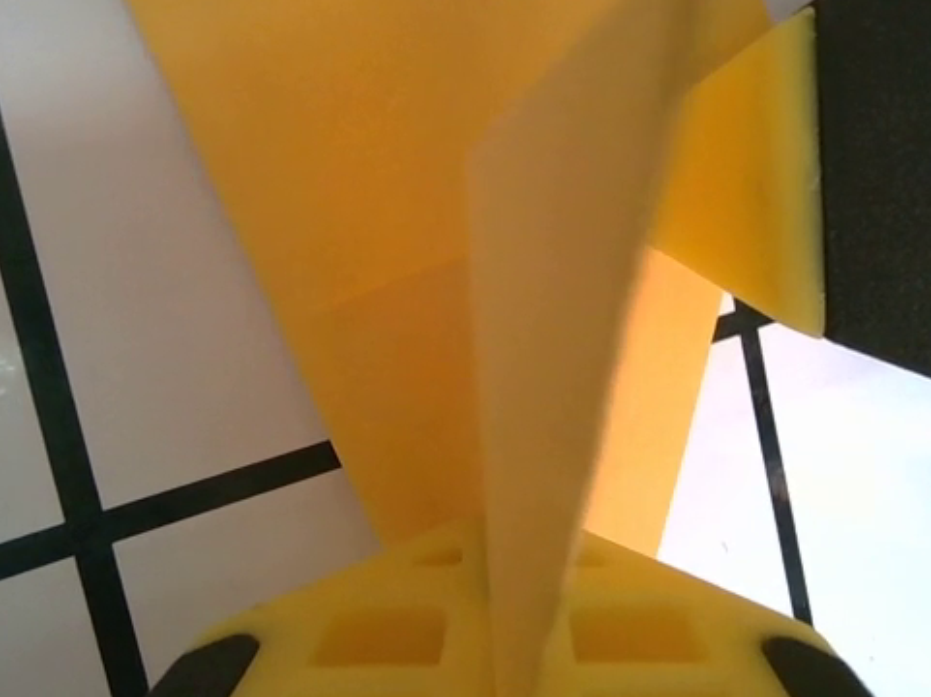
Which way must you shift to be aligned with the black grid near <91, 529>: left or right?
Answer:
That's left.
